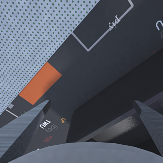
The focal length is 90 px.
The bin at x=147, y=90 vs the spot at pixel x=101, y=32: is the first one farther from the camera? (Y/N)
N
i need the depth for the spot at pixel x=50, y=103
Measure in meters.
approximately 0.096 meters
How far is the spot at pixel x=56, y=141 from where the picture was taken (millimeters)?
approximately 243 millimeters
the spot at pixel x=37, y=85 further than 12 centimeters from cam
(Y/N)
Y
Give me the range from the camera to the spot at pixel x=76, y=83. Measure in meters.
approximately 0.176 meters
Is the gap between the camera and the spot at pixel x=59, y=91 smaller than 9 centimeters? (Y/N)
N
